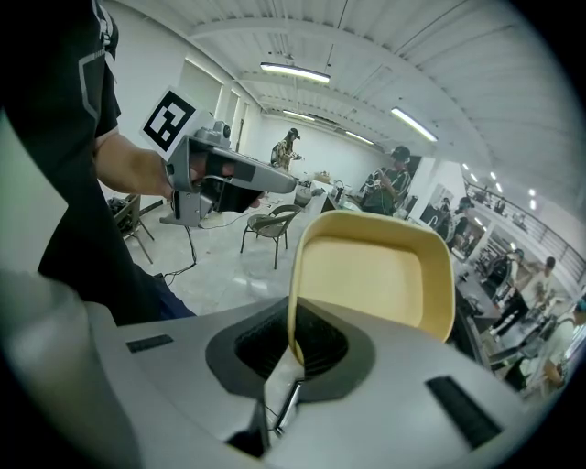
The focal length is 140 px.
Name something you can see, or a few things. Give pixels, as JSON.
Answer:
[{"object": "yellow container", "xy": [371, 276]}]

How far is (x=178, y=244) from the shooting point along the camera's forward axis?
1305 mm

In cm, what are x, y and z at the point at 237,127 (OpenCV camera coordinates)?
(-180.6, -330.4, 356.8)

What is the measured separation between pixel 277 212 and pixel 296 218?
1.149 meters

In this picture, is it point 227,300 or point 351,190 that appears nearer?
point 227,300

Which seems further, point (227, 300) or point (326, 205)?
point (326, 205)

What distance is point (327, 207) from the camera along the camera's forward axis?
2140 millimetres

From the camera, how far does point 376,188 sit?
1.492m

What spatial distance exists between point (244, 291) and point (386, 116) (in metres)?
4.441

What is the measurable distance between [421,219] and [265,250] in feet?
13.189

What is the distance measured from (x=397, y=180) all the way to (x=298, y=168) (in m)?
4.963

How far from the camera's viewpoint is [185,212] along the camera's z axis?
0.142 metres

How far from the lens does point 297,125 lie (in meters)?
4.852

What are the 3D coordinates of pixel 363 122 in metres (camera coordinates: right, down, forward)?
(2.122, -3.411, 3.349)

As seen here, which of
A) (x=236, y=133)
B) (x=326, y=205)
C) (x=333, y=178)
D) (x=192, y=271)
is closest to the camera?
(x=192, y=271)

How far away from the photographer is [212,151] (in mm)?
116

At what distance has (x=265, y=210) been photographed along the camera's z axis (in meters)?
2.670

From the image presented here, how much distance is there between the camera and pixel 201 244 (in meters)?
1.438
